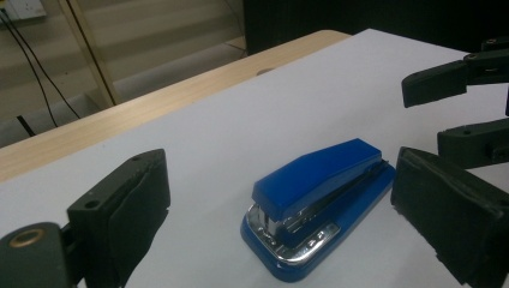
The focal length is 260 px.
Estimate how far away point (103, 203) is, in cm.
6.0
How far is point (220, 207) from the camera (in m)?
0.21
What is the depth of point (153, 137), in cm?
27.5
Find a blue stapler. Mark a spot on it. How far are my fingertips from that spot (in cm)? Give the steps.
Where the fingertips would meet: pixel (276, 161), depth ≈ 11.4 cm
Blue stapler: pixel (317, 195), depth ≈ 15.7 cm
Forward = object depth − fingertip depth = 15.7 − 11.4 = 4.3 cm
Right of the fingertips ≈ 2.8 cm
Down from the fingertips ≈ 2.3 cm
Straight-line distance = √(forward² + right² + down²) = √(4.3² + 2.8² + 2.3²) = 5.6 cm
